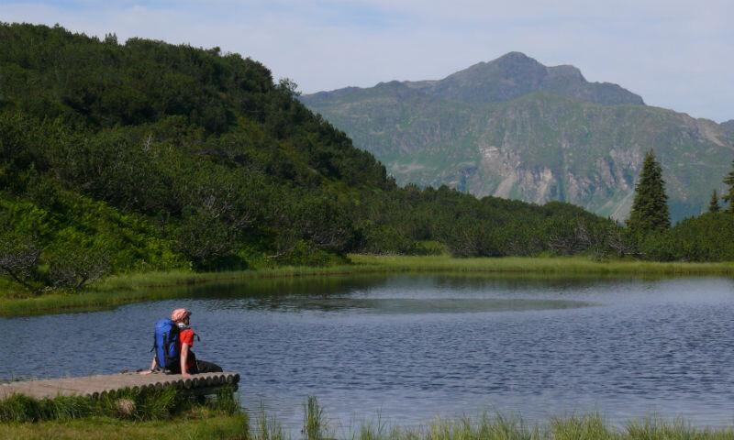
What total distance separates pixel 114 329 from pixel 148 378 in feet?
77.4

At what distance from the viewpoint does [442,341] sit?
47.6m

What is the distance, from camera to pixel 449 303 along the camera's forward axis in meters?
70.9

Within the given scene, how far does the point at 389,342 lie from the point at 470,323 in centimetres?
1087

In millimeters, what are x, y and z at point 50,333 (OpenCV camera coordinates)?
(-16065, 5743, 46438)

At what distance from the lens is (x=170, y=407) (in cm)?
2552

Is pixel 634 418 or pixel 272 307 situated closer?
pixel 634 418

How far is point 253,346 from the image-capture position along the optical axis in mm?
44875

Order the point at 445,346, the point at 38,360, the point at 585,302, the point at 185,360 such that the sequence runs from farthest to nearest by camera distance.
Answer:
the point at 585,302, the point at 445,346, the point at 38,360, the point at 185,360

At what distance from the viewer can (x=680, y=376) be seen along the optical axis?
120 ft

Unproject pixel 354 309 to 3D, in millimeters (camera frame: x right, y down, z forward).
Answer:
(-876, 6327, 64812)

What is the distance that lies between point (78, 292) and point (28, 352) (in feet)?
74.0

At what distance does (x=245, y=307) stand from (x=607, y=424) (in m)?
40.7

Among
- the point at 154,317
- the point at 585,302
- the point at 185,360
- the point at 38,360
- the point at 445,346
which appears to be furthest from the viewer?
the point at 585,302

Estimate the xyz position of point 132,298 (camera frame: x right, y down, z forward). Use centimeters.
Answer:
(-1720, 576, 6725)

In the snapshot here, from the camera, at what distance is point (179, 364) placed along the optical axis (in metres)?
27.9

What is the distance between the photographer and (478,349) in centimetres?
4438

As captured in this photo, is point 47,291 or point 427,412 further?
point 47,291

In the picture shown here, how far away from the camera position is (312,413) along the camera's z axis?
85.6 ft

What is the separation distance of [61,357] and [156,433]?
17836 mm

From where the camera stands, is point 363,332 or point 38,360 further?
point 363,332

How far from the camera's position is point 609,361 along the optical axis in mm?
40594

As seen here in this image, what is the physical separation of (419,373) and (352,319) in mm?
21251
